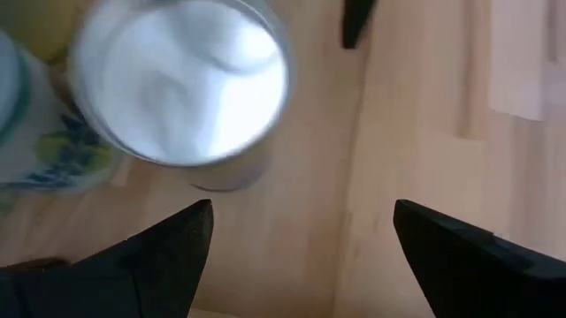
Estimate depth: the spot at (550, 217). ~19.4 cm
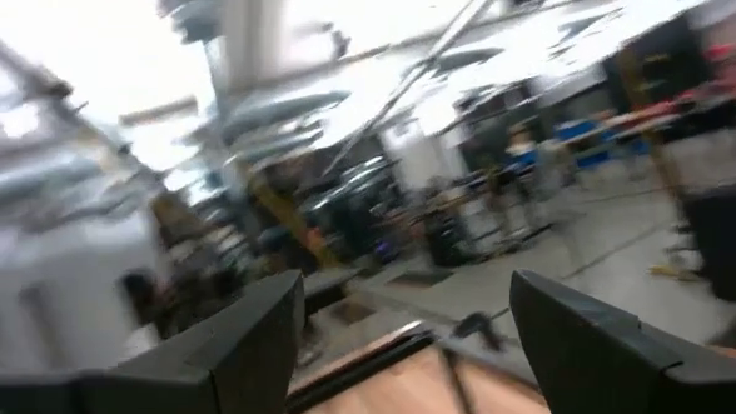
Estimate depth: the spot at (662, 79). ~236.2 cm
